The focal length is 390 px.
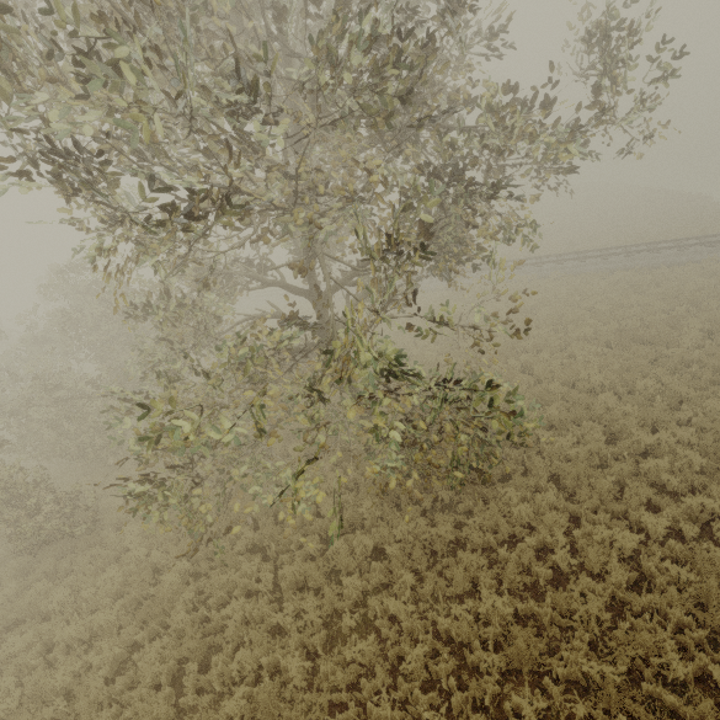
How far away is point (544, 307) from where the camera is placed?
19942mm

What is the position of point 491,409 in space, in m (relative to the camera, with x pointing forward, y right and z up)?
(5.47, 1.84, -0.68)

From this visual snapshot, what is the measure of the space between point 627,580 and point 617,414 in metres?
4.88

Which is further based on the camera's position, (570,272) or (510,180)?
(570,272)

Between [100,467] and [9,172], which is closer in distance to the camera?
[9,172]

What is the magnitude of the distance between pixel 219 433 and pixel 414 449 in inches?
182

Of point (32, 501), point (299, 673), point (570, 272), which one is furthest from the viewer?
point (570, 272)

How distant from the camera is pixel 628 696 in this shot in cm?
550

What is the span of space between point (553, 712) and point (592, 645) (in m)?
1.30

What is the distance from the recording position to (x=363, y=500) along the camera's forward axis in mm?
10364

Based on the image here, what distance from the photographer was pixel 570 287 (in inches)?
868

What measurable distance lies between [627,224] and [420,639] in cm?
3494

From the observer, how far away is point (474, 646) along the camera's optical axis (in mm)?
6804

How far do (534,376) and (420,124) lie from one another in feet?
37.4

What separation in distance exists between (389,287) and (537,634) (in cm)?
679

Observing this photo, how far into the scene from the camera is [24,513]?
1004 centimetres

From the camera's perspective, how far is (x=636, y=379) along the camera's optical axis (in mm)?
12562

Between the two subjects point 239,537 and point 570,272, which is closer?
point 239,537

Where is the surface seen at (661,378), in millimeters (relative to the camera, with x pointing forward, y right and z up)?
(12201, 9393, -570)

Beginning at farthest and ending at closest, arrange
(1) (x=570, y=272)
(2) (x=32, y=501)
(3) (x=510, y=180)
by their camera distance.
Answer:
(1) (x=570, y=272)
(2) (x=32, y=501)
(3) (x=510, y=180)

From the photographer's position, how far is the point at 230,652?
25.3 ft

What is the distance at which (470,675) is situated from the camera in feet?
21.7
